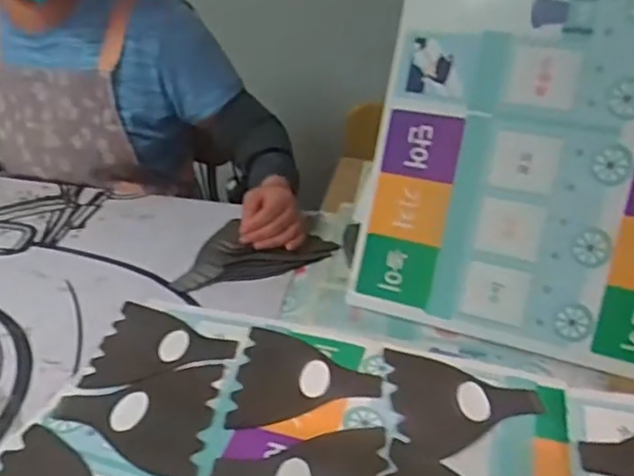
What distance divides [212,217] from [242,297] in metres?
0.201

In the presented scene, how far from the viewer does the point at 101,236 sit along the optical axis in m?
0.911

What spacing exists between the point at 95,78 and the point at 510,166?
2.244 ft

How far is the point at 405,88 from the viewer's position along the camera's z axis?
74.8 cm

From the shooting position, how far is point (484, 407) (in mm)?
619

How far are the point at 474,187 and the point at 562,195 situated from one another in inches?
3.80

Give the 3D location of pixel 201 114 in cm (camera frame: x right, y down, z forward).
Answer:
(-19.6, -20.9, 109.2)

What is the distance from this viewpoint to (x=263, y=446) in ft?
1.865

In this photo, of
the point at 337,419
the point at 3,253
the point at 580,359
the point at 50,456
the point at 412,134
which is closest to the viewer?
the point at 50,456

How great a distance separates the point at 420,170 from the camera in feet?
2.436

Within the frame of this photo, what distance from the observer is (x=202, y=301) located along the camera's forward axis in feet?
2.531

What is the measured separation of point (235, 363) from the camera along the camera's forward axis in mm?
665

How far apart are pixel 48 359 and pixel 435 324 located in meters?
0.425

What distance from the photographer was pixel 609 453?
567 mm

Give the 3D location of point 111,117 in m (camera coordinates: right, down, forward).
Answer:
(-0.331, -0.194, 1.030)

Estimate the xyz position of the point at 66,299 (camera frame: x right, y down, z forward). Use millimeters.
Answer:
(-301, 74, 765)

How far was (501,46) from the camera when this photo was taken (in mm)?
698

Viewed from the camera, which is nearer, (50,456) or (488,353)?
(50,456)

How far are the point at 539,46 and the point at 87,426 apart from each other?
1.920ft

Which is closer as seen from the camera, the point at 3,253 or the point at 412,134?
the point at 412,134

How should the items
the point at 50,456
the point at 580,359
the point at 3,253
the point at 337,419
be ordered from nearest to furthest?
1. the point at 50,456
2. the point at 337,419
3. the point at 580,359
4. the point at 3,253

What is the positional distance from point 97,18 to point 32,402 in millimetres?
667

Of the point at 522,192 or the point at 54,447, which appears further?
the point at 522,192
